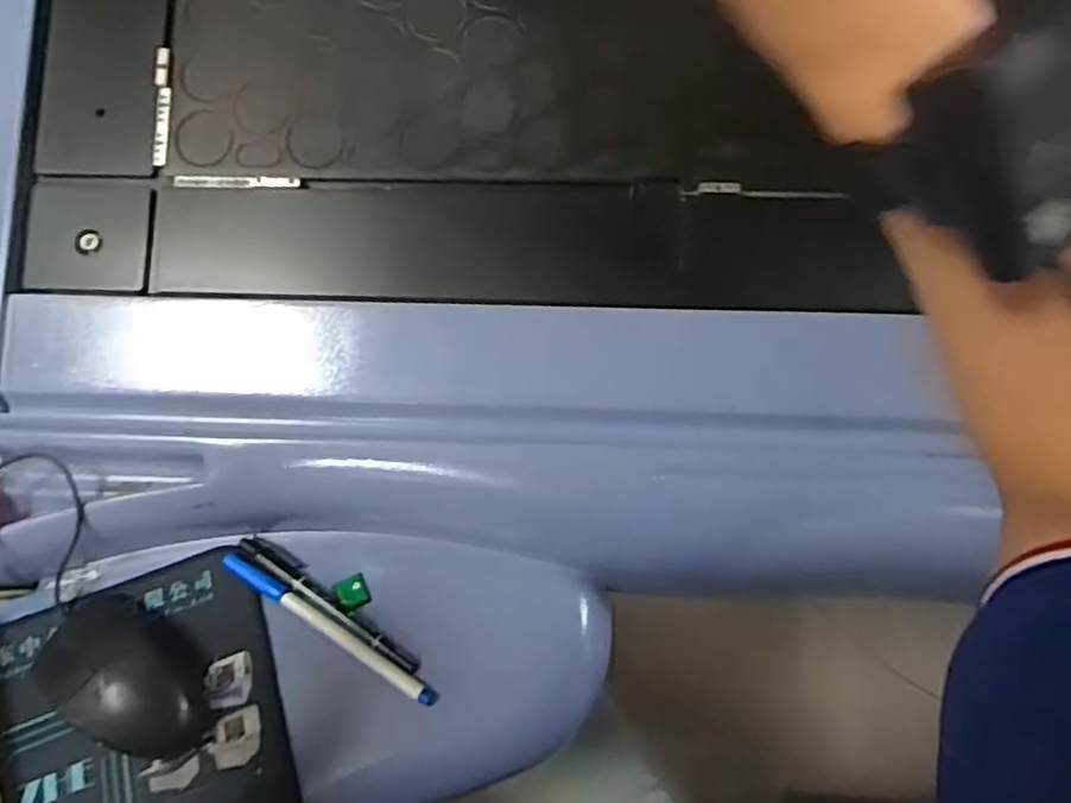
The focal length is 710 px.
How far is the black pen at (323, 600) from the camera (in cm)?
44.5
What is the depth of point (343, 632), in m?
0.43
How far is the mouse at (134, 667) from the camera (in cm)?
41.6
